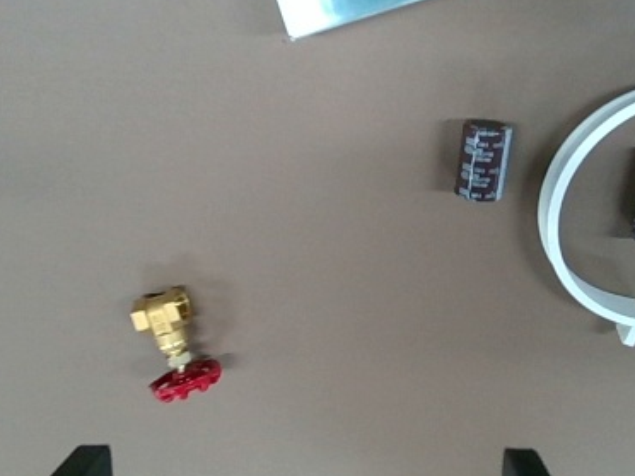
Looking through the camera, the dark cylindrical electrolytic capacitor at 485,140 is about 39.5 cm away.
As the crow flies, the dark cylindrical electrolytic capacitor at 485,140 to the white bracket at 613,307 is 15.2 cm.
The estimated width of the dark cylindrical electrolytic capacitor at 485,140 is 2.9 cm.
